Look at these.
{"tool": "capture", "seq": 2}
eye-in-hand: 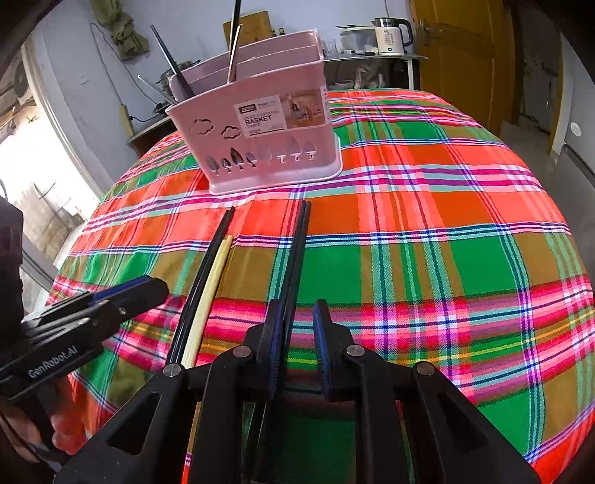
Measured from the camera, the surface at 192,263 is 17.8 centimetres away.
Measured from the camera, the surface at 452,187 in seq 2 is 15.9 centimetres away.
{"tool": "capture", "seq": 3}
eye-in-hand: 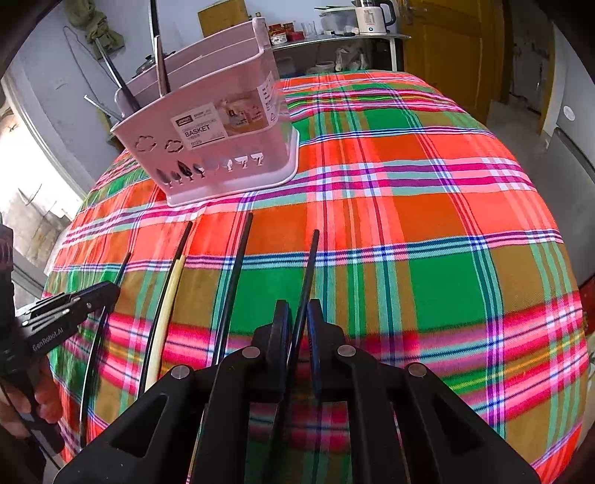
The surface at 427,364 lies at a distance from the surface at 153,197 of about 30.7 centimetres.
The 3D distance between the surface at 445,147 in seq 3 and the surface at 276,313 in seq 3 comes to 20.4 centimetres.
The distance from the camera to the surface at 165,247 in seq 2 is 20.1 centimetres.
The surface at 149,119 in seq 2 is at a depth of 117.7 centimetres.
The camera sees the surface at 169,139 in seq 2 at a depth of 50.8 centimetres.
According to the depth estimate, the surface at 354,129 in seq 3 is 20.7 centimetres from the camera.
